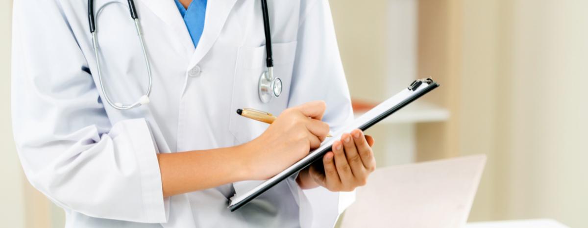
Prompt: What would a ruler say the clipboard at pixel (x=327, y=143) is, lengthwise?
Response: 29.6 centimetres

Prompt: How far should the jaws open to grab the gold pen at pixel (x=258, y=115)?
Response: 1.2 centimetres

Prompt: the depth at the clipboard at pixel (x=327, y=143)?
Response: 111.0 centimetres

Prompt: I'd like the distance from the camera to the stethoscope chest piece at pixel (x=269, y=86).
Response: 122.0 centimetres

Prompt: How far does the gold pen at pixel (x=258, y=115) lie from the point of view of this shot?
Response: 112.4 centimetres

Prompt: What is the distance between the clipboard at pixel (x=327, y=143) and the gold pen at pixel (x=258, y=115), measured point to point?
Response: 9.6 centimetres

